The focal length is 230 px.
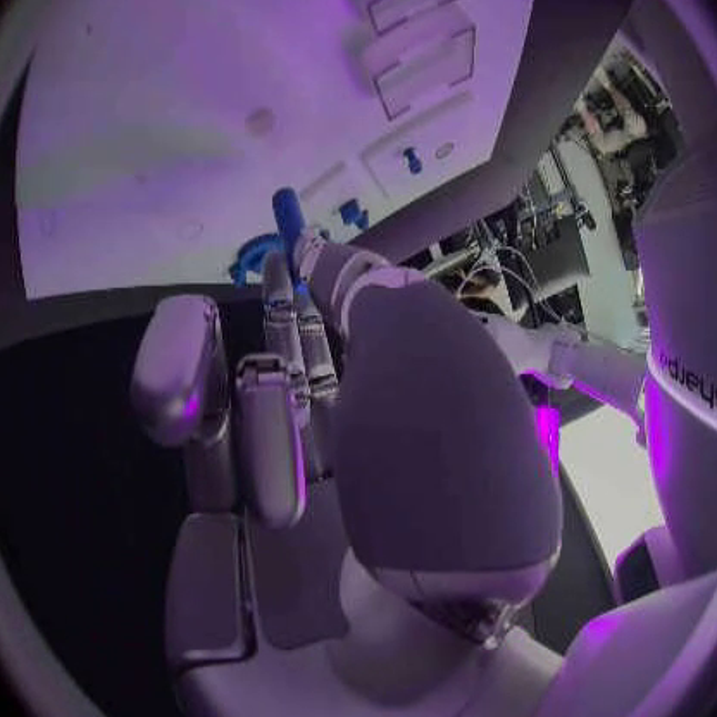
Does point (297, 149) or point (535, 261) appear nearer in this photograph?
point (297, 149)

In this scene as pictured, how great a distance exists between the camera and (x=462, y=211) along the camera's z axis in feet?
1.535

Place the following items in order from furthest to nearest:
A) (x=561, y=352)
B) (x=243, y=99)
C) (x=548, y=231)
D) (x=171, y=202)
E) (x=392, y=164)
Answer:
(x=548, y=231) → (x=561, y=352) → (x=392, y=164) → (x=171, y=202) → (x=243, y=99)

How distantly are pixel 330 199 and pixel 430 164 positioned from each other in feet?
0.404

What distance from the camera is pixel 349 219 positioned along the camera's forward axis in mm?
242

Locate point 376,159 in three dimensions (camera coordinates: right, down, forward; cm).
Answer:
(1.7, -15.0, 18.7)

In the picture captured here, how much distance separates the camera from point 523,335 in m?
0.403

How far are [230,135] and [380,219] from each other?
0.269 meters

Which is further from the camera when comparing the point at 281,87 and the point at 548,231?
the point at 548,231

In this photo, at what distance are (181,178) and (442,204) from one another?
41.2cm

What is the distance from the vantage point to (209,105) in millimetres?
79

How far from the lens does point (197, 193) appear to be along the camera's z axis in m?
0.130

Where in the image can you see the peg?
[286,211]

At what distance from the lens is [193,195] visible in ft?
0.425

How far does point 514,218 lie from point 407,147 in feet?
2.539

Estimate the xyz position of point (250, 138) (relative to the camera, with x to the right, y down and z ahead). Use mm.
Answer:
(-71, -112, 114)

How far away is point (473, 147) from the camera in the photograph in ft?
0.722

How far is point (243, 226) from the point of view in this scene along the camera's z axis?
199 mm
